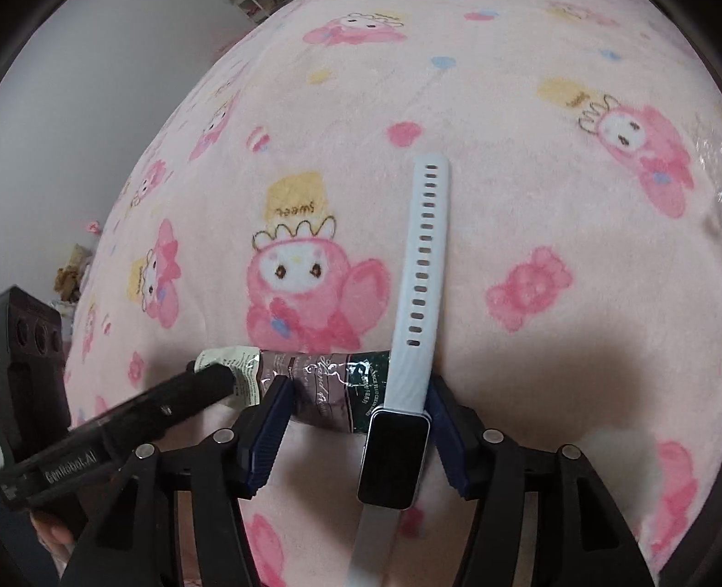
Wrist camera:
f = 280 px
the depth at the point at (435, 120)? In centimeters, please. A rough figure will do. about 13 centimeters
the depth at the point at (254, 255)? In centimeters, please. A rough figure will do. about 16 centimeters
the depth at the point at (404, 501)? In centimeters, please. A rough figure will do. about 8 centimeters
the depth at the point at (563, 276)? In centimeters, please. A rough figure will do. about 9 centimeters
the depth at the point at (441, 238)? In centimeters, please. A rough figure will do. about 11 centimeters
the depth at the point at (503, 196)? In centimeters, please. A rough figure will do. about 11 centimeters
